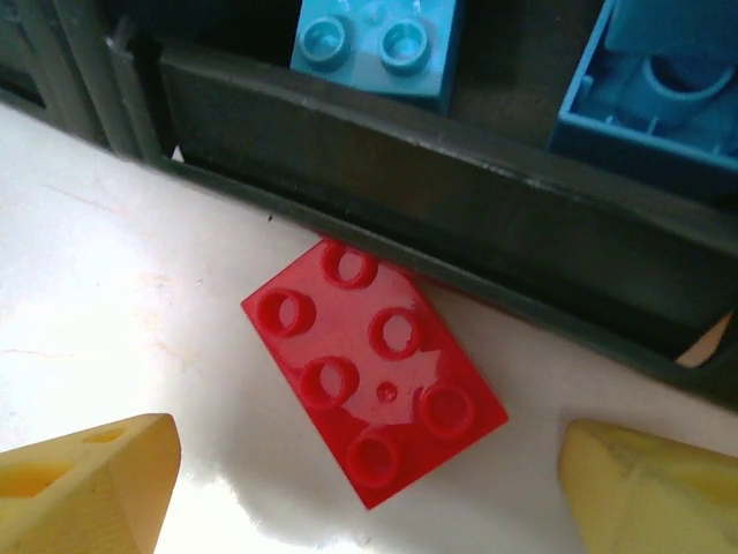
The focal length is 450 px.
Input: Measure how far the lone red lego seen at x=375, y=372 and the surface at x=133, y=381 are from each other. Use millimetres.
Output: 73 millimetres.
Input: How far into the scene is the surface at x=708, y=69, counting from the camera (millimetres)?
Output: 72 millimetres.
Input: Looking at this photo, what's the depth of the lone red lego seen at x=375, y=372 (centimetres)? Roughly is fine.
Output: 8 centimetres.
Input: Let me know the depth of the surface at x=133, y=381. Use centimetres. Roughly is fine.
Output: 12 centimetres.
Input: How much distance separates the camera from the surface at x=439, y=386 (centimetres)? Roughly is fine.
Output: 8 centimetres.
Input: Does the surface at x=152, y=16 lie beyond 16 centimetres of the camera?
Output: No.
